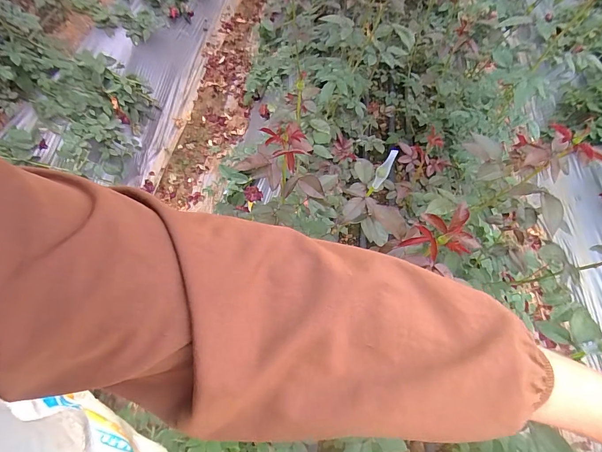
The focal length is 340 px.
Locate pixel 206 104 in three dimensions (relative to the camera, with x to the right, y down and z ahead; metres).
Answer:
(-0.534, -0.686, 1.888)

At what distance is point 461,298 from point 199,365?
0.165m

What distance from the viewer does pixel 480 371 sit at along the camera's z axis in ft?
0.650

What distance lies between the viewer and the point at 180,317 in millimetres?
163

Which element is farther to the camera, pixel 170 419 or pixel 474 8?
pixel 474 8

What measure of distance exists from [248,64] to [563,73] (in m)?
1.593

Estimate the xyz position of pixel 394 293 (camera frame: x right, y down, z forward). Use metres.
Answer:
(0.058, 0.042, 0.210)

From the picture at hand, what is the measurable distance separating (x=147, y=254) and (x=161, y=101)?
1853mm

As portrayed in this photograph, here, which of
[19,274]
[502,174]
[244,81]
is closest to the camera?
[19,274]

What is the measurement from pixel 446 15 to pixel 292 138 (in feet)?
4.296

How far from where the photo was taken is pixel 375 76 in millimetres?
1010

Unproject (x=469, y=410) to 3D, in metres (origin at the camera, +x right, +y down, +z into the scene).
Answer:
(0.099, 0.109, 0.198)

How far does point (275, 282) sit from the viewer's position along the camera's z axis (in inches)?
7.81

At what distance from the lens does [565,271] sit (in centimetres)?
48.6

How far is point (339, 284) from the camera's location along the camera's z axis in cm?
19.6

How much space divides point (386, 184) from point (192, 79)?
5.119 feet

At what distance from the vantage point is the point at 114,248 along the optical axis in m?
0.150

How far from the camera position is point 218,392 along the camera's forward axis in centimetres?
17.5

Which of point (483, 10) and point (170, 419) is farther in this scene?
point (483, 10)

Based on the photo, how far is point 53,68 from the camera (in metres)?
1.324

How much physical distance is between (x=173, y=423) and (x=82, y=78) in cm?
165.8

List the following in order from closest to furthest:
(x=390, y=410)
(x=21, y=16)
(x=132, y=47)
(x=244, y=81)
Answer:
1. (x=390, y=410)
2. (x=21, y=16)
3. (x=132, y=47)
4. (x=244, y=81)

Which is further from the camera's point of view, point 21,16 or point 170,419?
point 21,16
